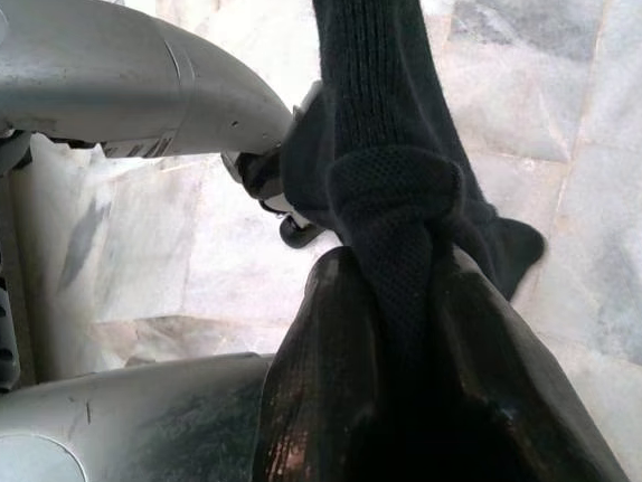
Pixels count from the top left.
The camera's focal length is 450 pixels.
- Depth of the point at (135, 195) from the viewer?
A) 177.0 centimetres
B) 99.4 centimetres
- B)
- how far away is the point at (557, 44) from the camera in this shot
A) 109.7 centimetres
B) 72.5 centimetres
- B)
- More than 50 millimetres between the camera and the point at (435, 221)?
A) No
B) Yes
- B)
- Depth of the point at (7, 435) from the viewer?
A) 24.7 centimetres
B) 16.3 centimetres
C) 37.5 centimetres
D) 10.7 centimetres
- B)
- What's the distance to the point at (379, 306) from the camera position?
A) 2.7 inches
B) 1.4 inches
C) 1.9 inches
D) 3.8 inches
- A)
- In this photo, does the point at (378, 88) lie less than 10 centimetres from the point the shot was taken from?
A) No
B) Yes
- B)
